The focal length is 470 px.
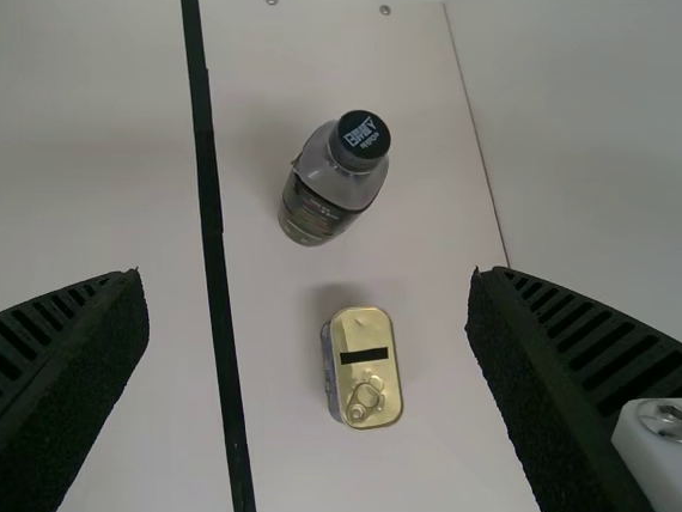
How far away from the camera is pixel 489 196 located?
53.6 cm

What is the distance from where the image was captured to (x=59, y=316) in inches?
3.60

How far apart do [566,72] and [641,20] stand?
76 mm

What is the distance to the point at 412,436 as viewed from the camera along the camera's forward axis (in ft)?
1.44

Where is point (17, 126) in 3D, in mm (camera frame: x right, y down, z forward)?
(-287, -115, 411)

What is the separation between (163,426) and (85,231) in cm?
17.8

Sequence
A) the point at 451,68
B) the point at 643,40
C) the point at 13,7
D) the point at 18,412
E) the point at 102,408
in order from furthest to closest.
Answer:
the point at 451,68
the point at 13,7
the point at 643,40
the point at 102,408
the point at 18,412

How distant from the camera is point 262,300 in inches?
16.99

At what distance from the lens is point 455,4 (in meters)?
0.57

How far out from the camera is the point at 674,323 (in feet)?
1.16

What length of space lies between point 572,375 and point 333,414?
36.0 centimetres

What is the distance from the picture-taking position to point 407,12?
0.58 m

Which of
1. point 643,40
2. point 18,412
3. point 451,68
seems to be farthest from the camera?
point 451,68

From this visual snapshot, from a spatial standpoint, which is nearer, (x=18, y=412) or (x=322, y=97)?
(x=18, y=412)

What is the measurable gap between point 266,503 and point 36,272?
26.9cm

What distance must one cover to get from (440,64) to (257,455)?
0.48 metres

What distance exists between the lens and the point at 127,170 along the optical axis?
16.85 inches

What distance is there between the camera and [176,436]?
0.38 m

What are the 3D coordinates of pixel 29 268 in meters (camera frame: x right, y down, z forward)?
(-0.257, 0.010, 0.384)

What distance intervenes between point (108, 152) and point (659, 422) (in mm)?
462

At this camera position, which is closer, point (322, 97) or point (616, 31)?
point (616, 31)

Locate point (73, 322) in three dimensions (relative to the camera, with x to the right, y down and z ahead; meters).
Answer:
(-0.052, 0.013, 0.091)
